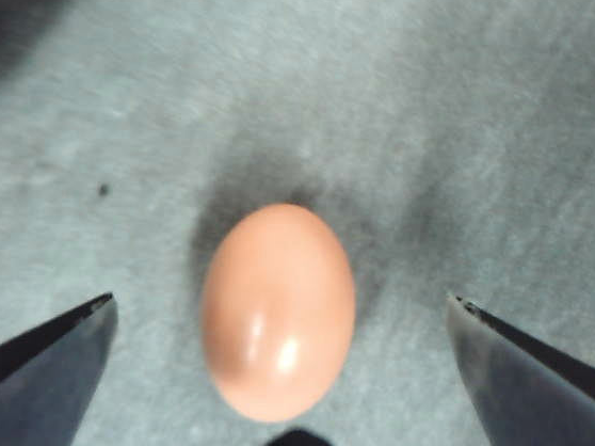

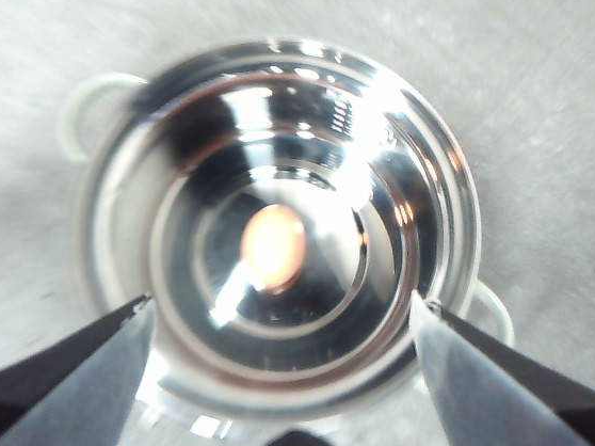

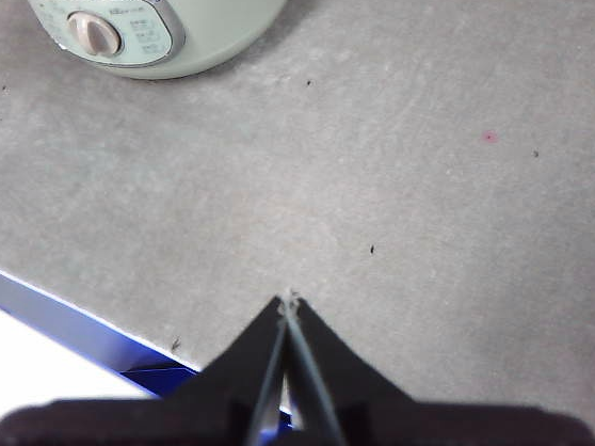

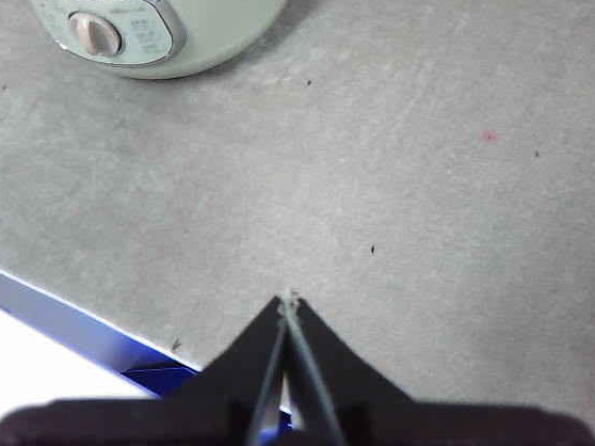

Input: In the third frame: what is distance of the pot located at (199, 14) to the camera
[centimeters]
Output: Approx. 36.0 centimetres
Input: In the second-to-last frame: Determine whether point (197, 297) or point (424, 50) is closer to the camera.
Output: Point (197, 297)
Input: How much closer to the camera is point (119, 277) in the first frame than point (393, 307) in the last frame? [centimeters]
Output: 18.5 centimetres
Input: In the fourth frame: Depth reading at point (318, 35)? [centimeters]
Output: Approx. 44.0 centimetres
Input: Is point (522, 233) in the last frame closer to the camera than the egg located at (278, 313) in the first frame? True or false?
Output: False
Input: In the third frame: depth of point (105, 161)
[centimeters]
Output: Approx. 41.6 centimetres
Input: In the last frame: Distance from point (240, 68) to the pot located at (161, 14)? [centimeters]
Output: Approx. 10.4 centimetres
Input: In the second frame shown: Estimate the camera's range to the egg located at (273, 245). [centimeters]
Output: Approx. 35.8 centimetres
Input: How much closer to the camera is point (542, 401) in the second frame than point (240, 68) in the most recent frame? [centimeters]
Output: 35.3 centimetres
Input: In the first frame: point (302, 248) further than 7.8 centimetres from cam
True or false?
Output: True
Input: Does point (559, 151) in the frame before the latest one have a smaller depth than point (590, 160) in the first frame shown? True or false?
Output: False
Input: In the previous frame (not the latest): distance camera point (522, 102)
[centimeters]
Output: Approx. 38.9 centimetres
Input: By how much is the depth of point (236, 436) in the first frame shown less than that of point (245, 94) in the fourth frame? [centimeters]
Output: 26.9 centimetres
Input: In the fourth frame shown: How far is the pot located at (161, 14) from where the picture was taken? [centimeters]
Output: Approx. 34.4 centimetres
